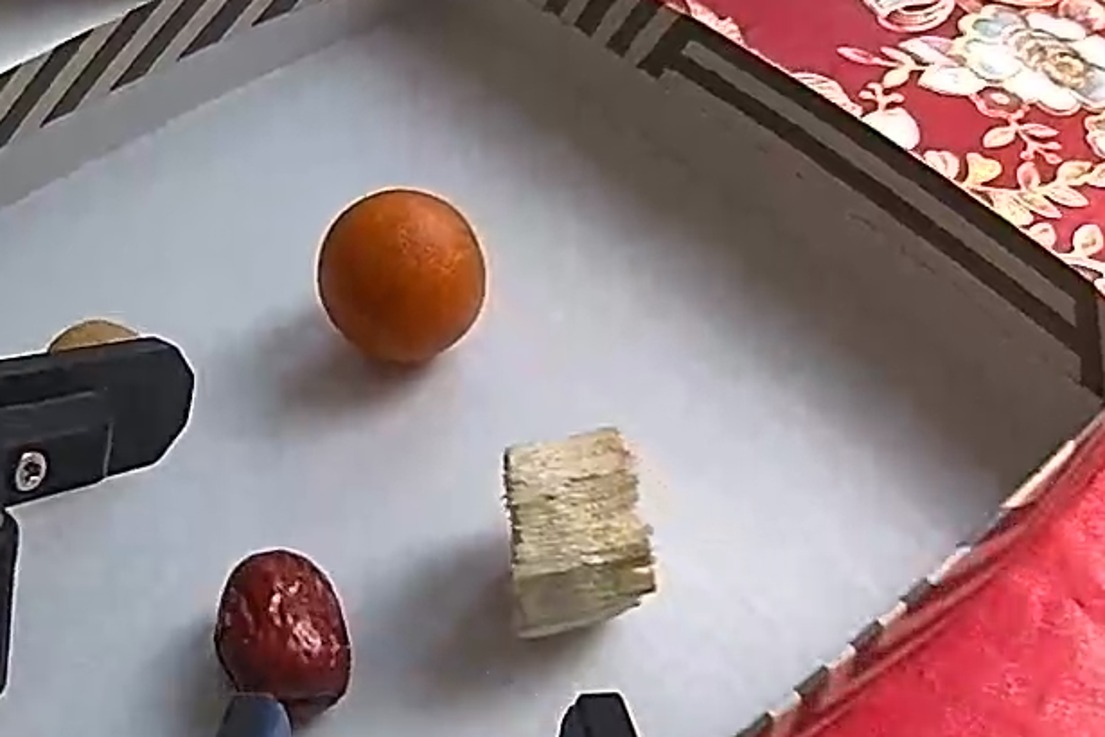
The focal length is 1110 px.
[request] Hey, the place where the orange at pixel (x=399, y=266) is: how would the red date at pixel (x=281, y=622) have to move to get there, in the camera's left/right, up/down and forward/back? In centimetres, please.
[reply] right: 1.8 / up: 6.0 / forward: 3.2
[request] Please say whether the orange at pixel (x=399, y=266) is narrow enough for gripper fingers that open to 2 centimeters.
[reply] No.
